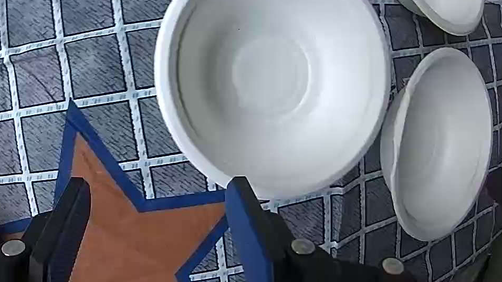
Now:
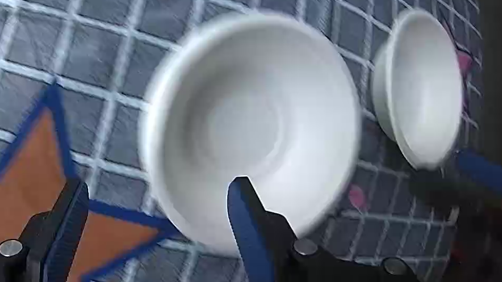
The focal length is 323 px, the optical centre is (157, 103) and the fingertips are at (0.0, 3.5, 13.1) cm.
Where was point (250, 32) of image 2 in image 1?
out of view
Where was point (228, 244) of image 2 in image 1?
[305, 188]
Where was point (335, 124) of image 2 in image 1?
[352, 28]
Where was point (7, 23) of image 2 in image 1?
[6, 74]
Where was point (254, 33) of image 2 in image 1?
out of view
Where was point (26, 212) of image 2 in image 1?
[105, 236]
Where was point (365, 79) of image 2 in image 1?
out of view
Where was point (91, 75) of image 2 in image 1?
[103, 84]
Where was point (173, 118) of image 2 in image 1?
[184, 92]
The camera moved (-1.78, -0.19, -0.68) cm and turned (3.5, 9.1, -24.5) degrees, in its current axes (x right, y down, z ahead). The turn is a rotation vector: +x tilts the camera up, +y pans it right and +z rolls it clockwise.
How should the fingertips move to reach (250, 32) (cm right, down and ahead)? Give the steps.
Same point in image 1: out of view, so can't triangulate
Depth by eye ≈ 17.0 cm
Right of the camera ≈ 5.1 cm
Down from the camera ≈ -3.9 cm
Offset = (right, down, depth) - fingertips = (5.1, -3.9, 17.0) - (0.0, 3.5, 13.1) = (5.1, -7.4, 3.9) cm
Between the fingers? no
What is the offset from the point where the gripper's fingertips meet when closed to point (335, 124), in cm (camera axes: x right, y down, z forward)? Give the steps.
Same point in image 1: (352, 28)
Lens distortion: too large to triangulate
Depth by eye ≈ 17.9 cm
Right of the camera ≈ 11.1 cm
Down from the camera ≈ 1.3 cm
Offset = (right, down, depth) - fingertips = (11.1, 1.3, 17.9) - (0.0, 3.5, 13.1) = (11.1, -2.2, 4.8) cm
Between the fingers? no
